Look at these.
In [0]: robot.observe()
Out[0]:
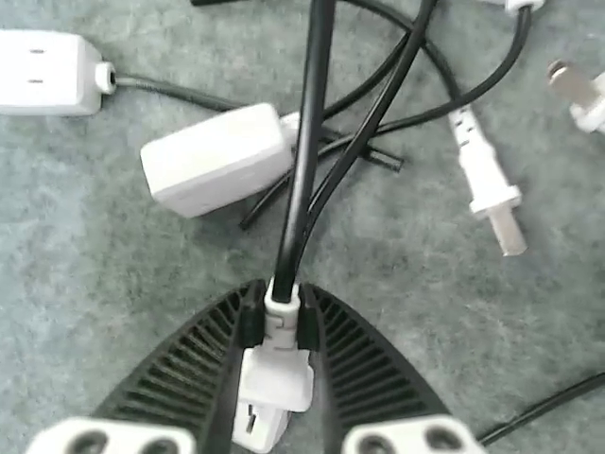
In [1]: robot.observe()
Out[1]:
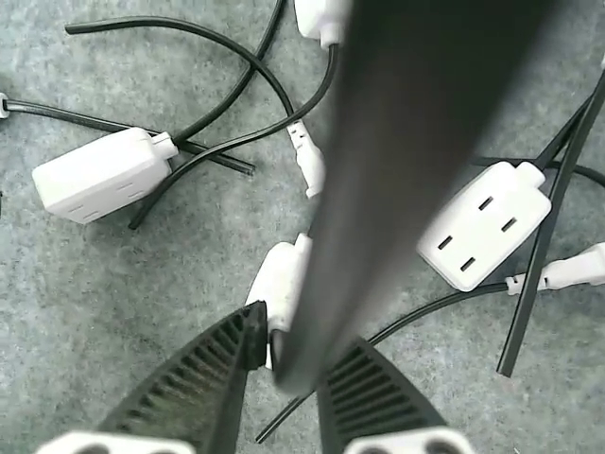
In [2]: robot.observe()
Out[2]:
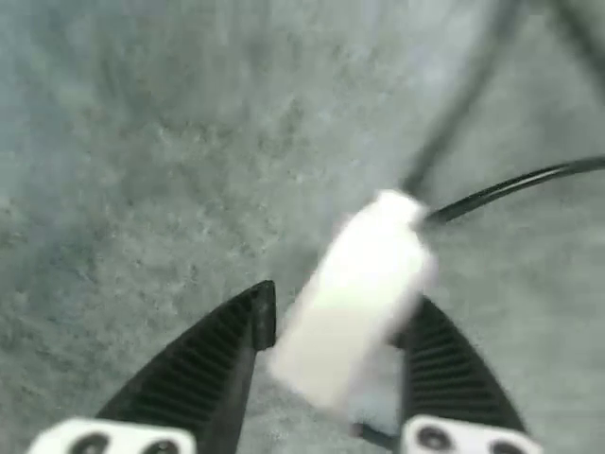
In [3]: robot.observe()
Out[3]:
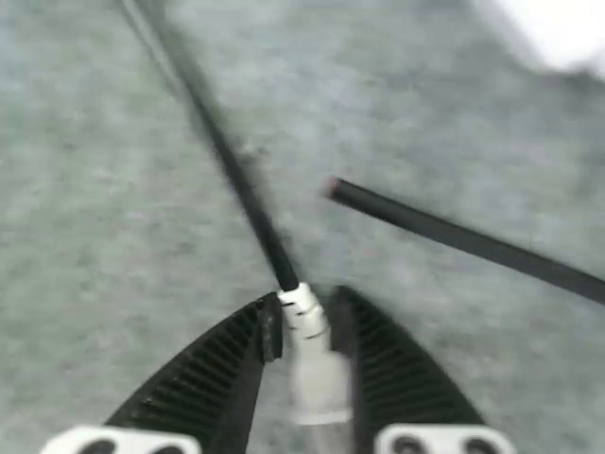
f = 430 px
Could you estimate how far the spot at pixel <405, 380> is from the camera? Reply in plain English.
Maybe 9.1 centimeters.

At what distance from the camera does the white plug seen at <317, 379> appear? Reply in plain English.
Close to 12.4 centimeters.

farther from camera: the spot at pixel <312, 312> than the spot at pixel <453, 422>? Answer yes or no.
Yes.

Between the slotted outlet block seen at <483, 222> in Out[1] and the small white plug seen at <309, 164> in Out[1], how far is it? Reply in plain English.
The distance is about 7.4 centimeters.

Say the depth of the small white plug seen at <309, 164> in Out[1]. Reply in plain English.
About 18.2 centimeters from the camera.

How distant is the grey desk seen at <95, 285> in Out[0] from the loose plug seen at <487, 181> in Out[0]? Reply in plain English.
16.2 centimeters

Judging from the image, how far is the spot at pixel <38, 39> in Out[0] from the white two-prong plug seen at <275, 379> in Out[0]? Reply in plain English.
About 17.1 centimeters.

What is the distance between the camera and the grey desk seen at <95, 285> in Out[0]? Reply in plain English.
Roughly 18.6 centimeters.

